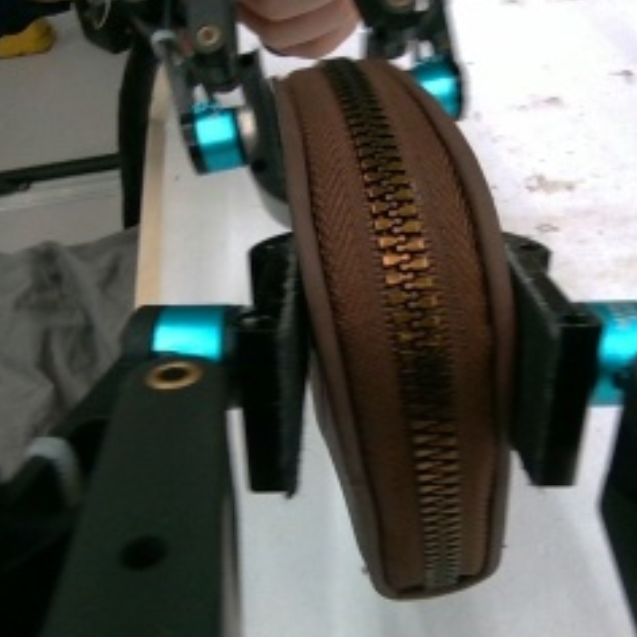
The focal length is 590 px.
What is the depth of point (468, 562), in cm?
10.0
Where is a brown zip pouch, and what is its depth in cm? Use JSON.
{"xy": [398, 236], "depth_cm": 8.5}
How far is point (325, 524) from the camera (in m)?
0.168
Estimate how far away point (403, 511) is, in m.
0.094
